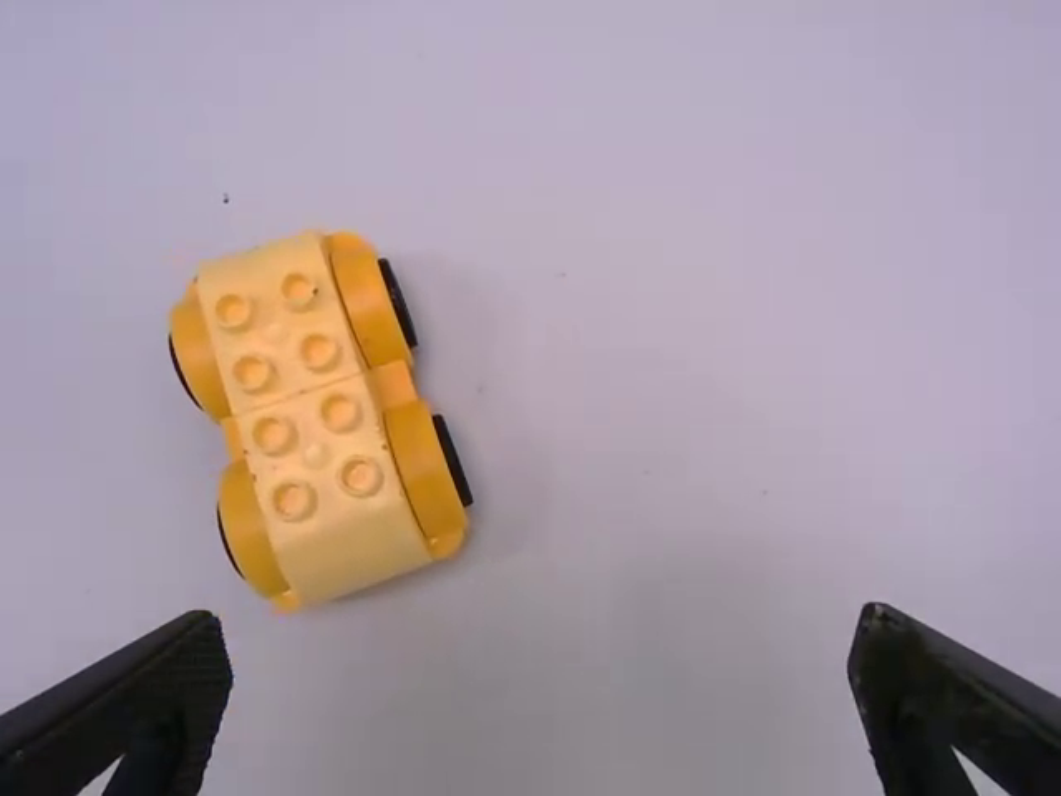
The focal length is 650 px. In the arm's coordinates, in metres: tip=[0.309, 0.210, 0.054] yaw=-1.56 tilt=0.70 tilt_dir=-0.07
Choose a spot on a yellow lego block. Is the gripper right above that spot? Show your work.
Yellow lego block: at (292, 339)
Spot straight below the gripper: (516, 606)
Offset right in the picture ≈ -0.055 m
Offset up in the picture ≈ 0.064 m
Picture right, in the arm's axes = (cos(yaw), sin(yaw)) = (cos(-1.56), sin(-1.56)) = (0.011, -1.000)
Picture up, in the arm's axes = (-sin(yaw), cos(yaw)) = (1.000, 0.011)
Move = offset right * picture right + offset up * picture up = -0.055 * (0.011, -1.000) + 0.064 * (1.000, 0.011) = (0.063, 0.056) m
New position = tip + move = (0.309, 0.210) + (0.063, 0.056) = (0.372, 0.266) m
Length of the move = sqrt(0.063^2 + 0.056^2) = 0.084 m
Lined up (within 0.02 m)? 0.084 >= 0.02, so no
